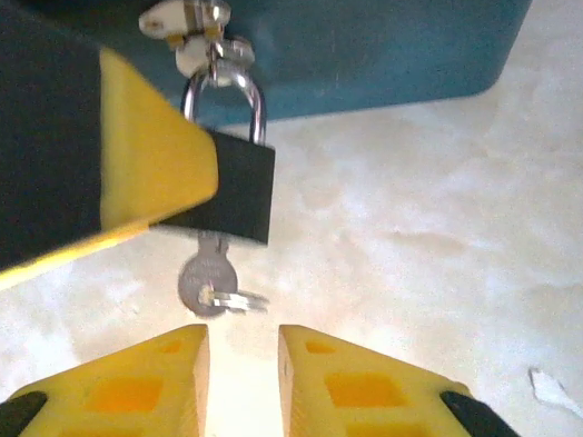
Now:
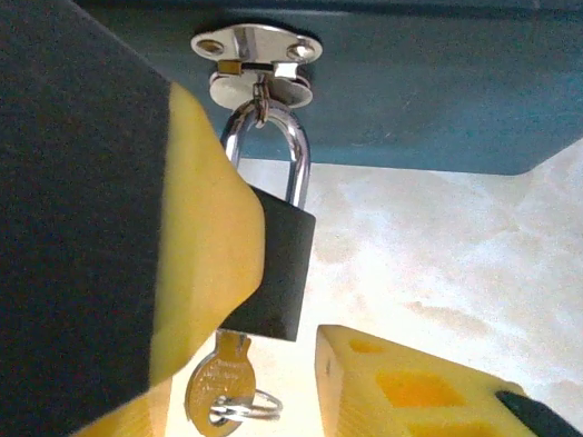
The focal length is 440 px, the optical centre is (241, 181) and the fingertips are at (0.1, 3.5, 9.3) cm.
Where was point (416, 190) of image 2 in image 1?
[389, 136]
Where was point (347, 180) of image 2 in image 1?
[327, 136]
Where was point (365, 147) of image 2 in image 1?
[326, 94]
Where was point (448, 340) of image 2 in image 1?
[426, 260]
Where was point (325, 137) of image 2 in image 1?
[289, 91]
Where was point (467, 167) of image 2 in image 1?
[427, 94]
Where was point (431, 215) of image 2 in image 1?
[403, 155]
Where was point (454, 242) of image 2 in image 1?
[427, 176]
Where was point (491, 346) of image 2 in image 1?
[468, 261]
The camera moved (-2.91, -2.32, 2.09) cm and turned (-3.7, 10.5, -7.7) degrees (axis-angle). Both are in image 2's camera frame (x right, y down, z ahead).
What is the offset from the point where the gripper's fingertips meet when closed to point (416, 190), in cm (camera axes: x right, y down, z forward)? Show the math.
Same point in image 1: (389, 136)
Lens distortion: small
Corrected for the turn = (389, 136) rotated by (3.7, -10.5, 7.7) degrees = (311, 124)
Shift in x = 311 - 416 = -105 px
Pixels from centre = 311 - 241 = 70 px
Depth = (focal length * move right - pixels from centre * move ahead) / shift = (440 * (-2.91) - 70 * 2.09) / (-105) = (-1280.4 - 146.3) / (-105) = -1426.7 / (-105) = 13.6 cm
Right of the camera = (x - centre x) * depth / focal length = (416 - 241) * 13.6 / 440 = 5.4 cm
Down from the camera = (y - centre y) * depth / focal length = (190 - 181) * 13.6 / 440 = 0.3 cm
Offset = (right, down, depth) - fingertips = (5.4, 0.3, 13.6) - (0.1, 3.5, 9.3) = (5.3, -3.2, 4.3) cm
Between the fingers? no
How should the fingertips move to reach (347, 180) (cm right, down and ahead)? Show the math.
Same point in image 1: (327, 136)
Lens distortion: small
Corrected for the turn = (327, 136) rotated by (3.7, -10.5, 7.7) degrees = (253, 115)
Shift in x = 253 - 347 = -94 px
Pixels from centre = 253 - 241 = 12 px
Depth = (focal length * move right - pixels from centre * move ahead) / shift = (440 * (-2.91) - 12 * 2.09) / (-94) = (-1280.4 - 25.08) / (-94) = -1305.48 / (-94) = 13.9 cm
Right of the camera = (x - centre x) * depth / focal length = (347 - 241) * 13.9 / 440 = 3.3 cm
Down from the camera = (y - centre y) * depth / focal length = (180 - 181) * 13.9 / 440 = 0.0 cm
Offset = (right, down, depth) - fingertips = (3.3, 0.0, 13.9) - (0.1, 3.5, 9.3) = (3.2, -3.5, 4.6) cm
Between the fingers? no
